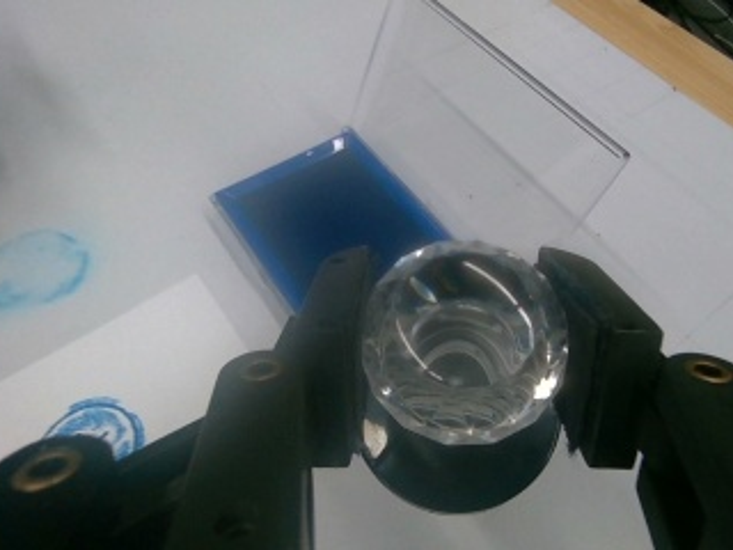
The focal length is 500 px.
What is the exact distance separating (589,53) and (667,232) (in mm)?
158

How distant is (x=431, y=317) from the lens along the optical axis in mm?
86

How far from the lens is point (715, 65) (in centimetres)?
36.7

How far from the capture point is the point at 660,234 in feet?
0.861

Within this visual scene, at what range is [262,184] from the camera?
265 mm

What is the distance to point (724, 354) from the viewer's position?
0.226 m

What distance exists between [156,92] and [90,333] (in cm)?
16.4

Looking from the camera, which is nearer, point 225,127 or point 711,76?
point 225,127

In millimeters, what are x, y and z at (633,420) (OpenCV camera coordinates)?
(42, 23, 74)

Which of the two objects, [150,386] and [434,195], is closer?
[150,386]

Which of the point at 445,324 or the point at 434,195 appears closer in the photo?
the point at 445,324

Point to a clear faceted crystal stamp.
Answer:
(463,342)

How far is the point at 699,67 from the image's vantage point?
14.33 inches

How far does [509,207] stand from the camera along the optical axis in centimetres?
27.4

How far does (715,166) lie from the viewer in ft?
0.944

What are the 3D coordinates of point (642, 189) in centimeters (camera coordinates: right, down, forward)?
(16.3, -5.1, 28.0)

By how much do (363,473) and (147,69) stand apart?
0.940ft

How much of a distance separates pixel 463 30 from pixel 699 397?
0.630ft
